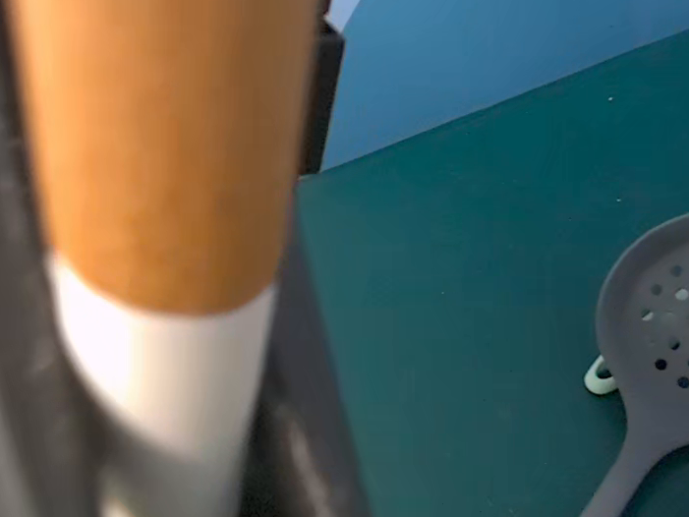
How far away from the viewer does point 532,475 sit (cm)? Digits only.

33.8

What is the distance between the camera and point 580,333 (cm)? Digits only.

39.8

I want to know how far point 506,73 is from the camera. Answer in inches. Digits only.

24.5

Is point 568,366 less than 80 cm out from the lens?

yes

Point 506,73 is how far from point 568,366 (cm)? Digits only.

31.8

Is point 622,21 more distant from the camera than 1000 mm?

no

